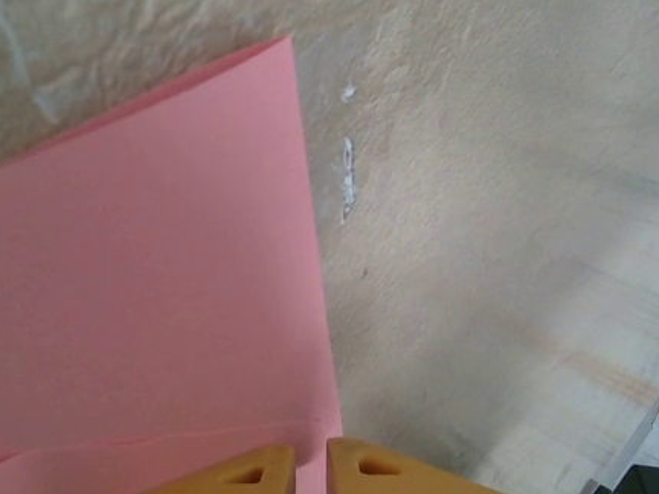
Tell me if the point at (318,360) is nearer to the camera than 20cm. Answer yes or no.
yes
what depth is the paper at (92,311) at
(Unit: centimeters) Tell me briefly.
5.7cm, roughly.
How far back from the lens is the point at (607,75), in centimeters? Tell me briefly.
14.4cm from the camera.
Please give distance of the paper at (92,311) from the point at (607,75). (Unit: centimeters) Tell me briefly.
Roughly 13.3cm.
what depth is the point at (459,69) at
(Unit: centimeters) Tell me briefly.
Somewhere near 9.2cm.
